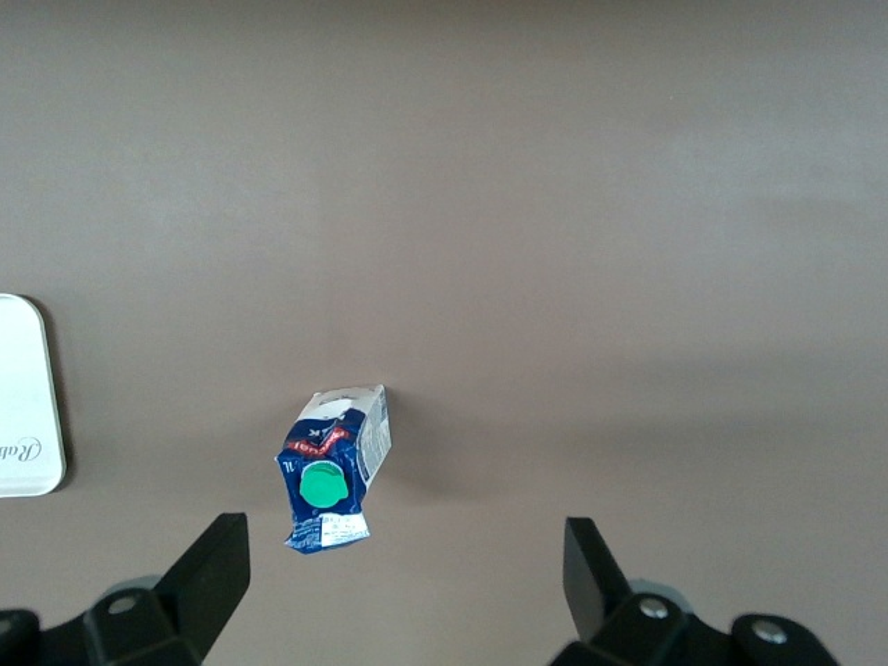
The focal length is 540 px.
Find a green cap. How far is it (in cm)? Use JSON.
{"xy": [322, 489], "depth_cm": 38.6}
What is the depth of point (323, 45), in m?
0.526
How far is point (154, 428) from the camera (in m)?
0.582
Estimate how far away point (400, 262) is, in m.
0.557
